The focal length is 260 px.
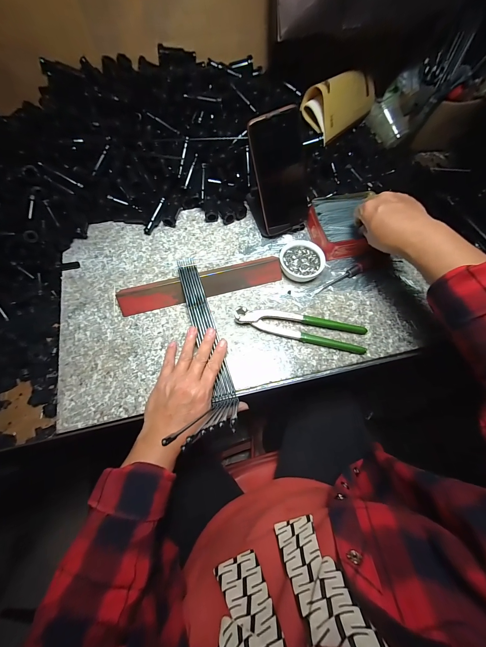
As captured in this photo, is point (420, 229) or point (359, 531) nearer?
point (359, 531)

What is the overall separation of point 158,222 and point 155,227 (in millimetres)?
11

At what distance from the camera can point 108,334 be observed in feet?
1.31

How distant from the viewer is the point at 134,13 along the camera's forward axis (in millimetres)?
435

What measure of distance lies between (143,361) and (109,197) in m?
0.30

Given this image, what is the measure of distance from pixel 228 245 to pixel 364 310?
0.26 m

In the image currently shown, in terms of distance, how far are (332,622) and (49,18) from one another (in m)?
0.82

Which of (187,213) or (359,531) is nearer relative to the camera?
(359,531)

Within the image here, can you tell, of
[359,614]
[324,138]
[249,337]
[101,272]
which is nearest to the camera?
[359,614]

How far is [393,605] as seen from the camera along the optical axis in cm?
18.2

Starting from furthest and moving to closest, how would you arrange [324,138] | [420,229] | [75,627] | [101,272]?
[324,138] > [101,272] > [420,229] > [75,627]

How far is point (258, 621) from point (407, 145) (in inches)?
33.01

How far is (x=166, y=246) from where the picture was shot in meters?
0.47

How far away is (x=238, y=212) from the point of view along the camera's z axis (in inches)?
18.91

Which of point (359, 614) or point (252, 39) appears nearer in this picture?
point (359, 614)

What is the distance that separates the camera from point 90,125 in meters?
0.45

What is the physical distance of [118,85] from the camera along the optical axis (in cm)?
44.9

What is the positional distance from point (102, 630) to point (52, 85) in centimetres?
75.9

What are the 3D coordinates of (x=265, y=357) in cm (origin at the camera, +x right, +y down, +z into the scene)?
(3.4, 5.0, 38.9)

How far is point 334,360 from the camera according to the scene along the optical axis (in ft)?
1.28

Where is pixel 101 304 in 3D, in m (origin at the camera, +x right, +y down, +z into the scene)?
(-0.227, -0.031, 0.420)

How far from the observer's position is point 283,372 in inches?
15.03

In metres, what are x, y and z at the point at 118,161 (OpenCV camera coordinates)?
(-0.211, -0.275, 0.446)
